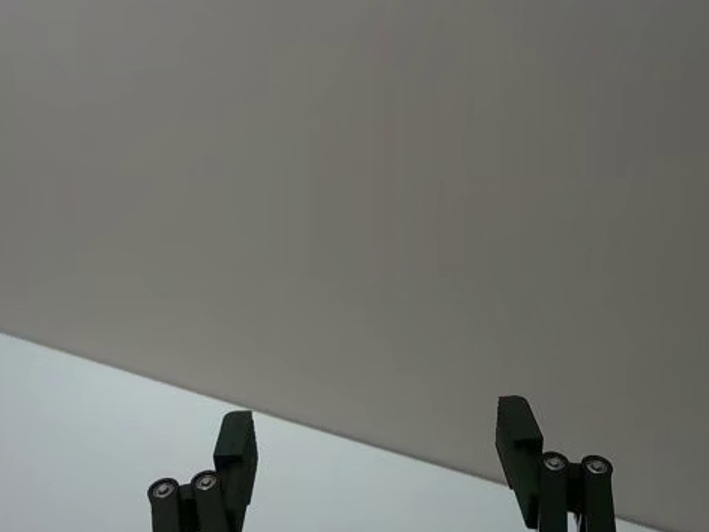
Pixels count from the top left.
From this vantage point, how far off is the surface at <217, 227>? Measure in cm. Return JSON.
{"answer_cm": 46.8}
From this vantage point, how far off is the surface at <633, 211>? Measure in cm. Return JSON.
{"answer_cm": 30.3}
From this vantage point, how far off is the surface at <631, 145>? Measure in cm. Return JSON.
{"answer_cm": 28.6}
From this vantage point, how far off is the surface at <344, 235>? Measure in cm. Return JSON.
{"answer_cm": 40.7}
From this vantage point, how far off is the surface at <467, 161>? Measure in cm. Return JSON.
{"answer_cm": 33.3}
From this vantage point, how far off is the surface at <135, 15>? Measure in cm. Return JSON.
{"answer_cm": 39.0}
